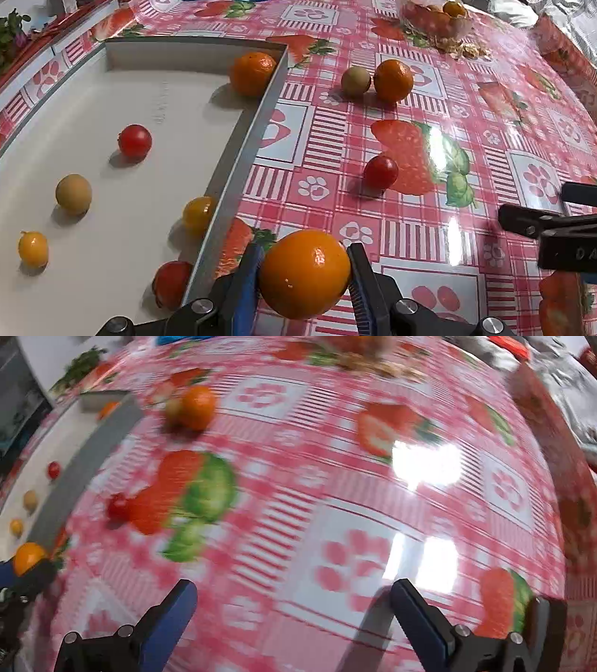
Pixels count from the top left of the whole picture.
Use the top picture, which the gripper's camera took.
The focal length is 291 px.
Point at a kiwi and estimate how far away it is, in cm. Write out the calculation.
Location: (355, 82)
Endpoints: (341, 77), (369, 86)
Span in pixels = sqrt((369 - 341)^2 + (86 - 77)^2) = 29 px
Actual span ≈ 2.5 cm
Depth = focal length * actual span / span in pixels = 291 * 2.5 / 29 = 25.1 cm
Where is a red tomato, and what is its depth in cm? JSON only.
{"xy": [135, 140], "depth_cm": 16.8}
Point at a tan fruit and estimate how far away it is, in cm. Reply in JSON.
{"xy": [73, 194], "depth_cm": 13.5}
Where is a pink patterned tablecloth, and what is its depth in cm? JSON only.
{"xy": [396, 232], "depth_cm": 16.7}
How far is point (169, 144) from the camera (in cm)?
19.2
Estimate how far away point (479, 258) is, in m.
0.157
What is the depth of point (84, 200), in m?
0.142
